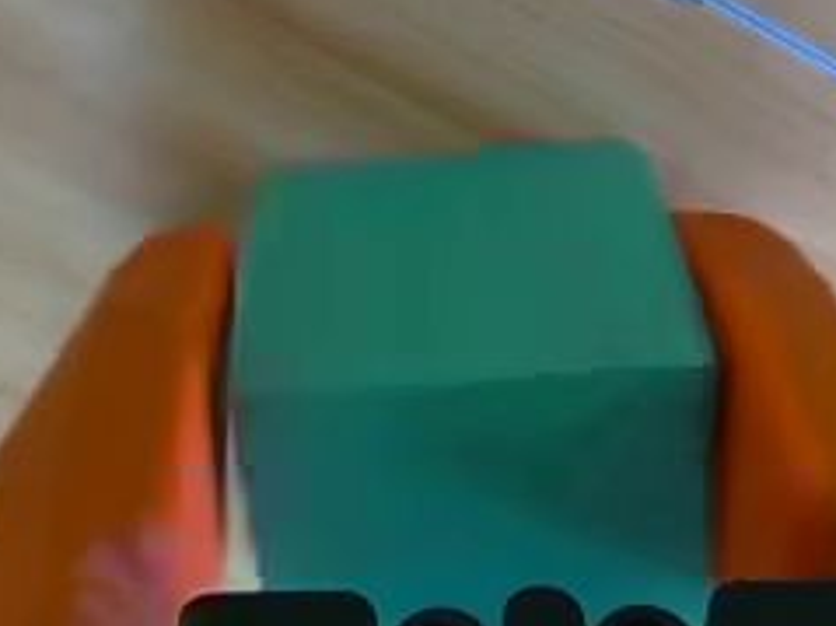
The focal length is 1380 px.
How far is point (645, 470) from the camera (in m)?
0.119
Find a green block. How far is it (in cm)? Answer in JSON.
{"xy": [473, 361], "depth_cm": 11.7}
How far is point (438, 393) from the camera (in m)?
0.116
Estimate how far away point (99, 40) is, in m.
0.142
